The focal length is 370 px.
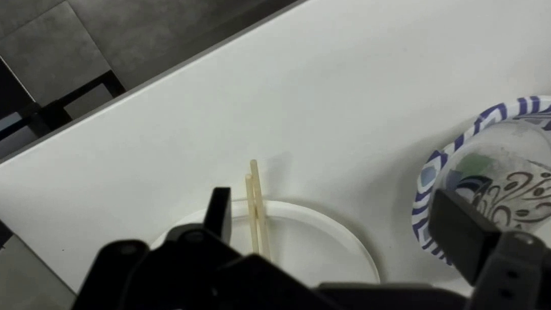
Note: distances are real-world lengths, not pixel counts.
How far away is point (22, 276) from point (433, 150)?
35.4cm

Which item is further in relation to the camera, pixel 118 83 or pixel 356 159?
pixel 118 83

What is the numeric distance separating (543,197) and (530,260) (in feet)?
0.428

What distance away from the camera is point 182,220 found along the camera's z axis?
313 millimetres

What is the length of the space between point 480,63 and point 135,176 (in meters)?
0.275

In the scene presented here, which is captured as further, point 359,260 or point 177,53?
point 177,53

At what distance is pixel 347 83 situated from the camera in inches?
10.87

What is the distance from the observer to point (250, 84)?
0.273 m

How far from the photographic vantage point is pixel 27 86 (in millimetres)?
1113

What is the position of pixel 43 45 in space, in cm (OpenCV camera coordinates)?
(-68.0, -32.0, 107.0)

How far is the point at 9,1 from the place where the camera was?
1.026m

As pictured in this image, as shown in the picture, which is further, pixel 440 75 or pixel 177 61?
pixel 177 61

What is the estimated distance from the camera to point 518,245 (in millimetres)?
115

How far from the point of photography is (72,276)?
1.101 ft

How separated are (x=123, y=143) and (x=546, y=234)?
279mm

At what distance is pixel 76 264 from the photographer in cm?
33.1

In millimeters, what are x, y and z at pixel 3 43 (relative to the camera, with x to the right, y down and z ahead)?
(-797, -327, 1065)

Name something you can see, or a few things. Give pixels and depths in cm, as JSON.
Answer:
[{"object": "side plate", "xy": [496, 114], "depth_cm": 24.9}, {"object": "plain white plate", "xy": [318, 243], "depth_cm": 32.7}, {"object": "tea cup", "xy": [521, 198], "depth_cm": 22.0}]
